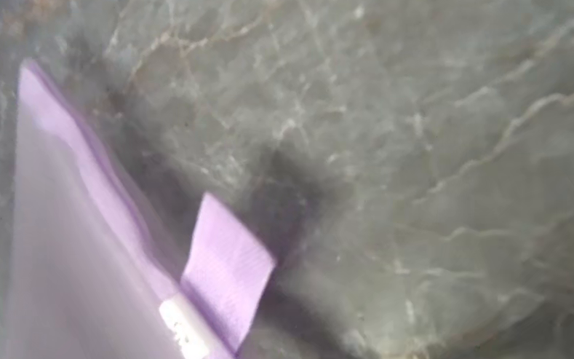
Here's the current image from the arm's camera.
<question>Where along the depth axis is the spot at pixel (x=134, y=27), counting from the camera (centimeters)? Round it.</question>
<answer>13 cm, roughly.</answer>
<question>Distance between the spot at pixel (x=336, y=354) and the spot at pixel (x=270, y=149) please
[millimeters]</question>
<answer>roughly 42 mm</answer>
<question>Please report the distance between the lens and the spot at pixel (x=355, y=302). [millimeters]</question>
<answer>It's 93 mm away.</answer>
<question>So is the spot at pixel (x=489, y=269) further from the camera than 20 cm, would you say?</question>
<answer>No.</answer>
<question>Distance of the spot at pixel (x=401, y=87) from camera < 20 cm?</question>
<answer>Yes.</answer>
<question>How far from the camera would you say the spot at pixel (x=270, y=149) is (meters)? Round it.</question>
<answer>Maybe 0.10 m.</answer>
